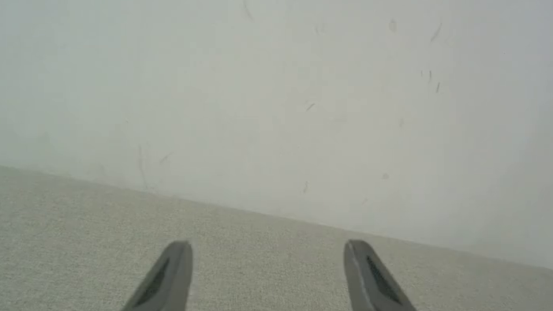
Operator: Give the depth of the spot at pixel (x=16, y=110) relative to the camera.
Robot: The spot at pixel (x=16, y=110) sits about 58 centimetres away.
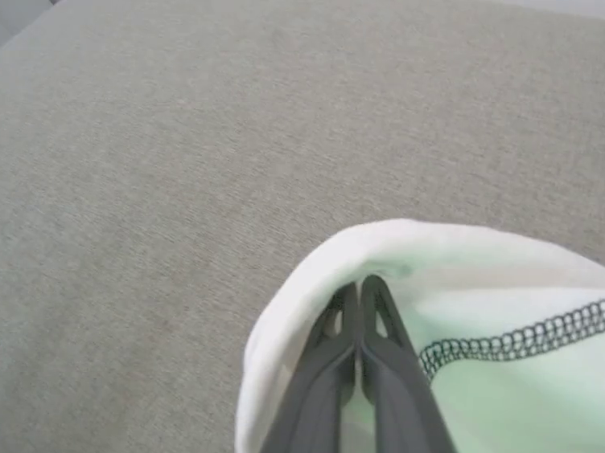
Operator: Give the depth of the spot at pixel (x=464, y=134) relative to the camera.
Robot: The spot at pixel (x=464, y=134) sits about 21 centimetres away.
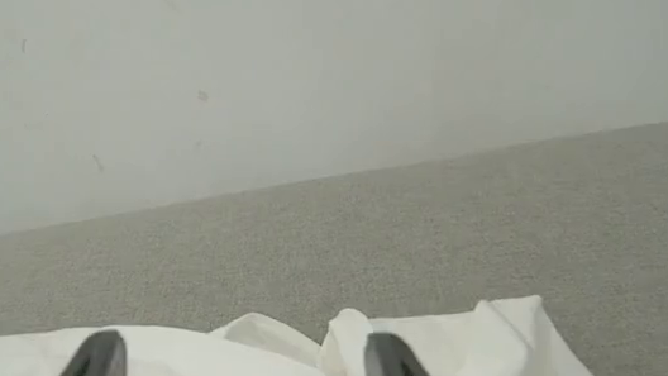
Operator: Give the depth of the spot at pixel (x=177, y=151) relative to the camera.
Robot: The spot at pixel (x=177, y=151) sits about 63 centimetres away.
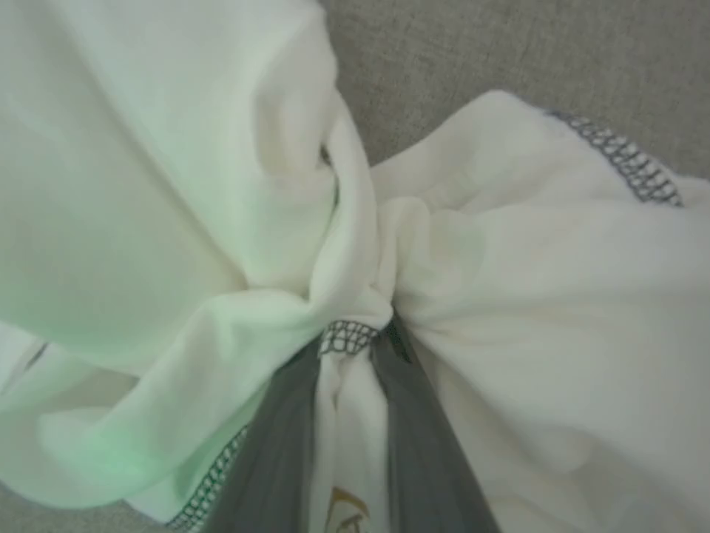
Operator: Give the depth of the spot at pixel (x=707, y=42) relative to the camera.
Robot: The spot at pixel (x=707, y=42) sits about 11 centimetres away.
